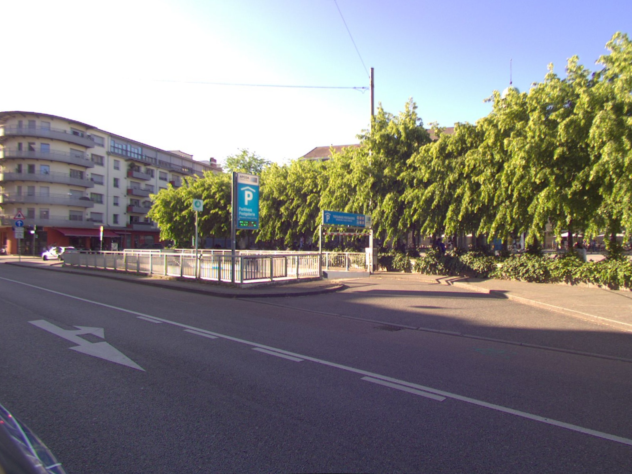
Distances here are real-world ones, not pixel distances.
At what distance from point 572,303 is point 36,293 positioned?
15.5 meters

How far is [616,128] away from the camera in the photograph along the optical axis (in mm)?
10782

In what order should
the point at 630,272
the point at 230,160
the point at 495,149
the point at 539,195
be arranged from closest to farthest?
the point at 630,272 < the point at 539,195 < the point at 495,149 < the point at 230,160

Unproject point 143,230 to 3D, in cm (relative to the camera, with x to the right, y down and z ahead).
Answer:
(-2876, -105, 6727)

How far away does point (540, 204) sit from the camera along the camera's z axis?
40.3 ft

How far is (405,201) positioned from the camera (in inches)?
678

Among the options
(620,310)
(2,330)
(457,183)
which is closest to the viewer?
(2,330)

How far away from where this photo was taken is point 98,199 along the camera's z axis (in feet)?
200

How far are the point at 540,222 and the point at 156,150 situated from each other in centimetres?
6957

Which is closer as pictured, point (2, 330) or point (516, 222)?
point (2, 330)

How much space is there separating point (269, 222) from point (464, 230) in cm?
1590

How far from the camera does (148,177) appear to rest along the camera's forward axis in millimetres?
68718

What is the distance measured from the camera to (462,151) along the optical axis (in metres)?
17.1

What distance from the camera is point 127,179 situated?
65778 mm

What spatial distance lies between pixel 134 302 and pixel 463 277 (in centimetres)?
1278

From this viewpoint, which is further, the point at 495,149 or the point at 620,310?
the point at 495,149

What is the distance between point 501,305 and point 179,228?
3051cm

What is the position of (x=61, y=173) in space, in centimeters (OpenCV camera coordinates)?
(-3451, -828, 5514)

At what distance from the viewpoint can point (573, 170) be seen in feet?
41.2

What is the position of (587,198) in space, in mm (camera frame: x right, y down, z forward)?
(8711, -1192, 12243)

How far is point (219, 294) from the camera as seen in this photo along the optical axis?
41.3 feet

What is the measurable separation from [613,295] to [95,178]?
65.5 meters
